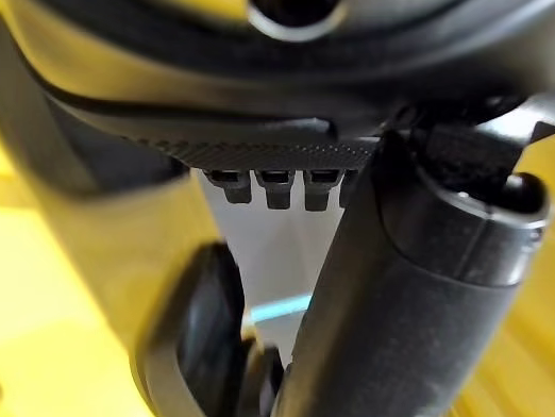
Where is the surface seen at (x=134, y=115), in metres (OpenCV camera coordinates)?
(-0.026, -0.017, 0.063)

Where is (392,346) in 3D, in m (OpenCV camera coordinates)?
(0.024, 0.029, 0.064)

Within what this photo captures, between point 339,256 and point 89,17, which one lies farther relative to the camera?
point 339,256

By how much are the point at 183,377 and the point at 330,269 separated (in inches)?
10.42

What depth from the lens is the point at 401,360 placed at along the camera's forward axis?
0.211 feet

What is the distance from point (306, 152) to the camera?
0.07 metres

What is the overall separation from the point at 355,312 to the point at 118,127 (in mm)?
59

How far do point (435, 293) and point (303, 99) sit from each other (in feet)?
0.14

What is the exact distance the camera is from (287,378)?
0.09m

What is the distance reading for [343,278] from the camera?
0.07m

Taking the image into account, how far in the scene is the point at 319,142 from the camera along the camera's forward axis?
6.3 cm

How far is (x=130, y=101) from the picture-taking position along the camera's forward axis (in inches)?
2.40

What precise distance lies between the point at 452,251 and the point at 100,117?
6.9 centimetres

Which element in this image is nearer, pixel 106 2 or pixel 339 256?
pixel 106 2

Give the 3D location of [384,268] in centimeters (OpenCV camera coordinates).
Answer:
(2.1, 1.2, 6.0)

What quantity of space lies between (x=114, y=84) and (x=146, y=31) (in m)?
0.01

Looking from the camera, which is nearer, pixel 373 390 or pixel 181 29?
pixel 181 29

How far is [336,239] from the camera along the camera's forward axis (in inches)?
2.75

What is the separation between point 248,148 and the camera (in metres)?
0.07

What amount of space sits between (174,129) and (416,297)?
56 millimetres

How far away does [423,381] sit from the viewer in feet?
0.21
